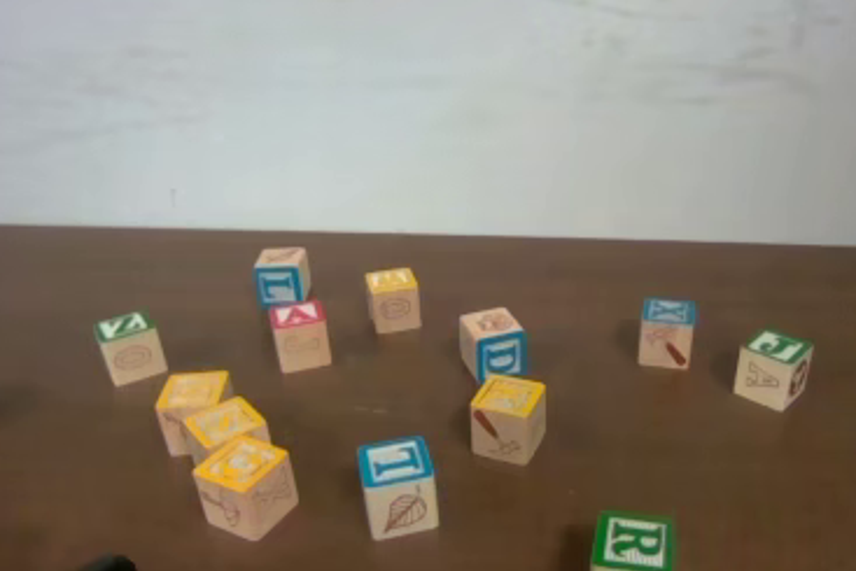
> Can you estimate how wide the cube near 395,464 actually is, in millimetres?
Just about 30 mm.
